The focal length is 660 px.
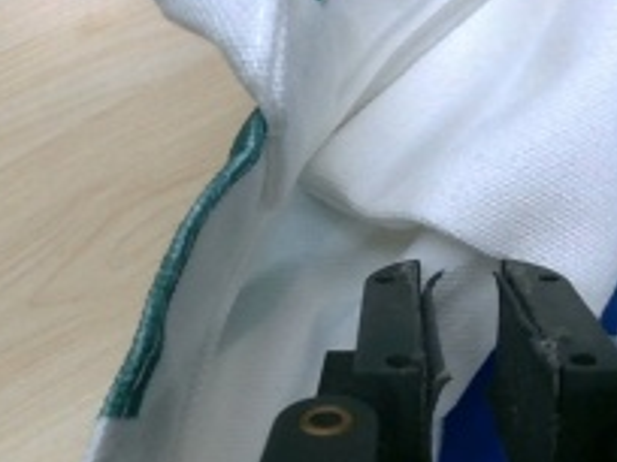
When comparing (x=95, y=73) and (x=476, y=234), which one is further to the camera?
(x=95, y=73)

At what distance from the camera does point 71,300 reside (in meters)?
0.224

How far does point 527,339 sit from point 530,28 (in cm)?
7.5

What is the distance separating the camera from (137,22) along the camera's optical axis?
0.851 feet

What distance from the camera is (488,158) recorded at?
11.1cm

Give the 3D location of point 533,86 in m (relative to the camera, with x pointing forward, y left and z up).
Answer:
(0.118, -0.042, 0.027)

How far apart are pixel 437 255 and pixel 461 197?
1.7cm

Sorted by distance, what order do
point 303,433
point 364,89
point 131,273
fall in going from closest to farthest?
1. point 303,433
2. point 364,89
3. point 131,273

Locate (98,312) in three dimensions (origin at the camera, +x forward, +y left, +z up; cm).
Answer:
(22.2, 6.6, -2.7)

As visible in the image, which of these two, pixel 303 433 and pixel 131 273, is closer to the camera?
pixel 303 433

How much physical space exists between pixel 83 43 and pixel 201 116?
0.183 feet

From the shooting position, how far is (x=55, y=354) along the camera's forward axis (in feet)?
0.717

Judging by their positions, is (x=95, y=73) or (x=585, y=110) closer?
(x=585, y=110)

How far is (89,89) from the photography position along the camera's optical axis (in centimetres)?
25.2

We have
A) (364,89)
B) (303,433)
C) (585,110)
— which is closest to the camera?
(303,433)

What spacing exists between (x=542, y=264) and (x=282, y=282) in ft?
0.230

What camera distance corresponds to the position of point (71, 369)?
21.6cm

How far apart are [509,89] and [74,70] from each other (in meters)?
0.183

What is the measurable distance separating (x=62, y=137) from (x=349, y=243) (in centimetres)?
13.4

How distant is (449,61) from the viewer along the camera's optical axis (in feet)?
0.444

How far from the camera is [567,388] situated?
0.070 meters

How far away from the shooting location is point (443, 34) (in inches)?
5.44

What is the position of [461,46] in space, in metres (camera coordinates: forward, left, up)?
(0.136, -0.032, 0.038)
